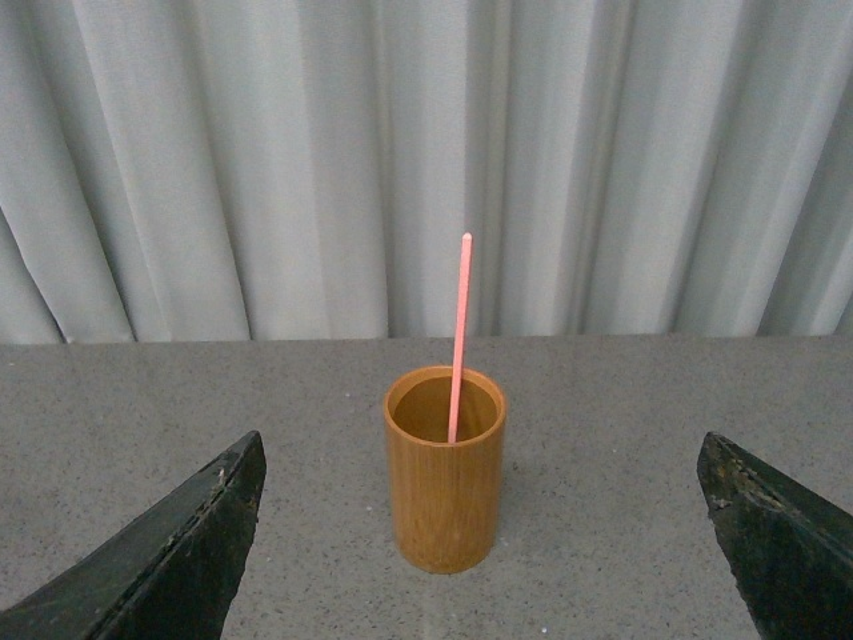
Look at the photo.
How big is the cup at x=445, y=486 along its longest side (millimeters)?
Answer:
147
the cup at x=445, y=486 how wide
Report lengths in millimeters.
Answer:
71
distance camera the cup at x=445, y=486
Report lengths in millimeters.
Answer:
328
